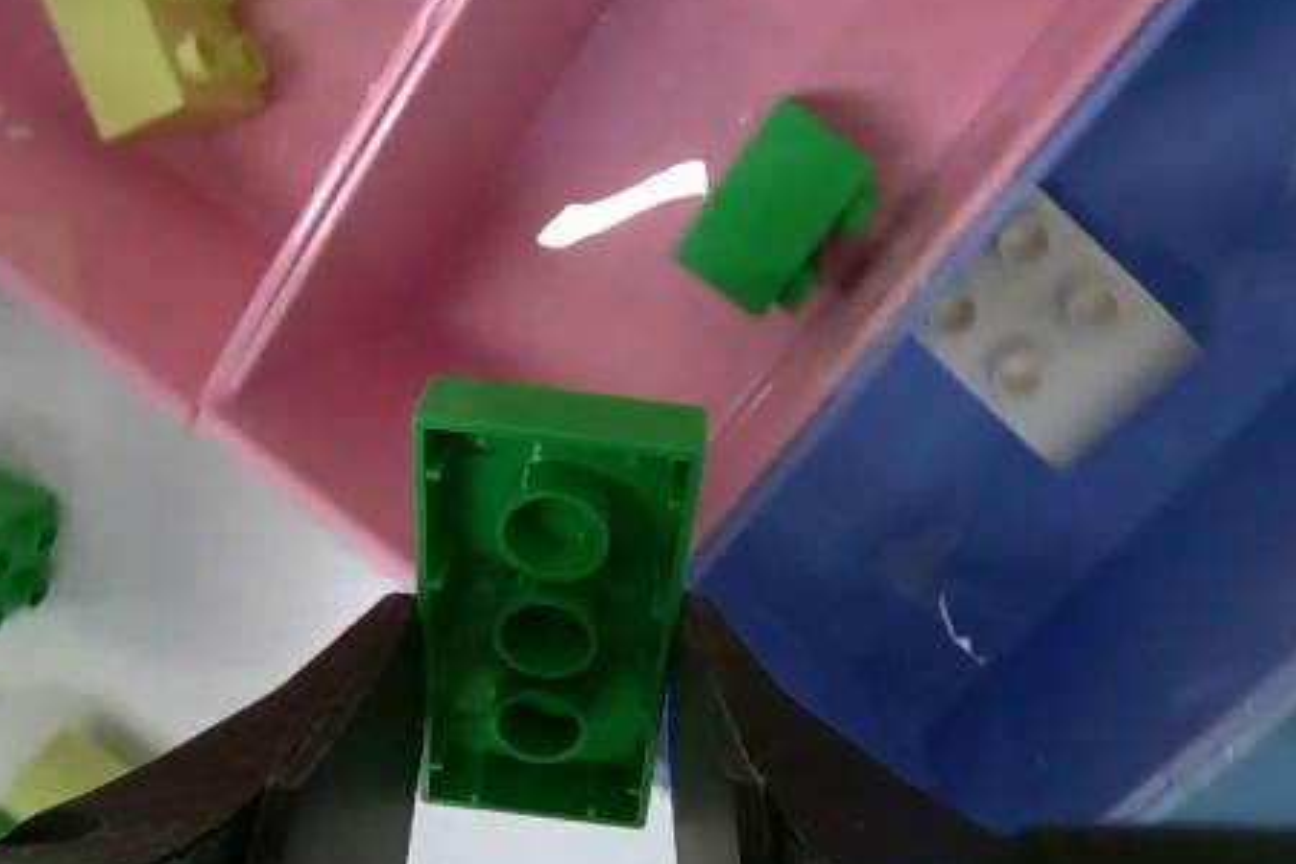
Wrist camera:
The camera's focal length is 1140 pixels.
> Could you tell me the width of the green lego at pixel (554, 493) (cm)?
3.1 centimeters
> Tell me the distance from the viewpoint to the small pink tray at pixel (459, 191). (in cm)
20.9 centimeters
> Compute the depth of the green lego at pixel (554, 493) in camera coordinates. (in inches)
5.0 inches
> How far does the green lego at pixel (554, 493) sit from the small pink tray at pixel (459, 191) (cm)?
10.1 centimeters
